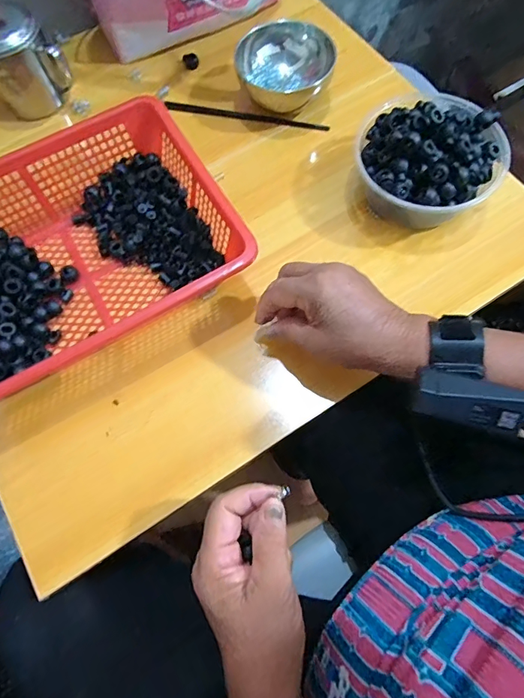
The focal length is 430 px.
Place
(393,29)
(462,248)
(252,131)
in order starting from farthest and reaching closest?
(393,29)
(252,131)
(462,248)

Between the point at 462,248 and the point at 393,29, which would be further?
the point at 393,29

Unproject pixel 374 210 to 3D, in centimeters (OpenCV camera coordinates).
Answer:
(11.9, -14.7, 45.5)

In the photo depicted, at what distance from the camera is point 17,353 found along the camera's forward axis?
0.39 m

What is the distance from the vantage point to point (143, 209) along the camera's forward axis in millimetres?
436

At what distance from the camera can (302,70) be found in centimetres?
49.0

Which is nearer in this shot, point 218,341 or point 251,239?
point 251,239

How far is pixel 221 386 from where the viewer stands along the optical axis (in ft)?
1.31

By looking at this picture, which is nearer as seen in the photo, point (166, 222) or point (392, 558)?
point (392, 558)

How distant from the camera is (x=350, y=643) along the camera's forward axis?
0.29 meters

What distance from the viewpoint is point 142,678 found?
341mm

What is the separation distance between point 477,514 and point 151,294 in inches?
13.54

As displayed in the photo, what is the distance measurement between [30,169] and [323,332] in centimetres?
33.5

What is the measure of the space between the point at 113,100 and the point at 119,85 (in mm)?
24

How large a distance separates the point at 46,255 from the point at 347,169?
335mm

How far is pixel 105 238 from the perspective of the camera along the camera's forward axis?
1.491ft

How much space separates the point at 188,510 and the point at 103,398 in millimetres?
129

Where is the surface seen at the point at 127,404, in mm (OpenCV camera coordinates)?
(-124, 51, 399)

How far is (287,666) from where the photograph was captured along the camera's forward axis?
0.832 feet

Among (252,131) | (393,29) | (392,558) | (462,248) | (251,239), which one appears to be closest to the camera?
(392,558)

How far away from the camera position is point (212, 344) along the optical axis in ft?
1.36

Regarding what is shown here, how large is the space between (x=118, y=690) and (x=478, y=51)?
158.4cm

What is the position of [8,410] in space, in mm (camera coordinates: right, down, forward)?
(-233, 57, 396)
